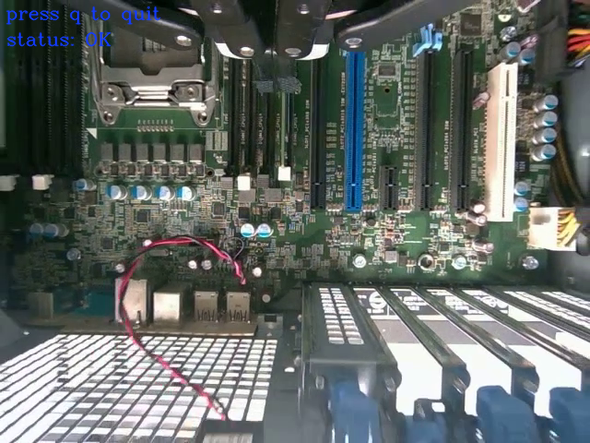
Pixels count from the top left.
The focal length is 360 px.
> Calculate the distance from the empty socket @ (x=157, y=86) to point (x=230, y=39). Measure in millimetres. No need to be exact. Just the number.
131
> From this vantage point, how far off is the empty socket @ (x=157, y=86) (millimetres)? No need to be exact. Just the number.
206
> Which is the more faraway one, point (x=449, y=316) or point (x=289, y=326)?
point (x=289, y=326)
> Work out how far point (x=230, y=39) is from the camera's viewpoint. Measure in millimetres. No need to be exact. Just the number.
94
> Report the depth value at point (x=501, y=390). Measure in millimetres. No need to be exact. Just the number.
102
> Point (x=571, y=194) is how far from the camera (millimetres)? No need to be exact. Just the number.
198
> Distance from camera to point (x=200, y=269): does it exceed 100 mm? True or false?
True.
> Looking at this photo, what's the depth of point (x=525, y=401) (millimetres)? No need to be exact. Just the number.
104
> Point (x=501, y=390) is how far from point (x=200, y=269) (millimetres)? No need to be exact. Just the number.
163
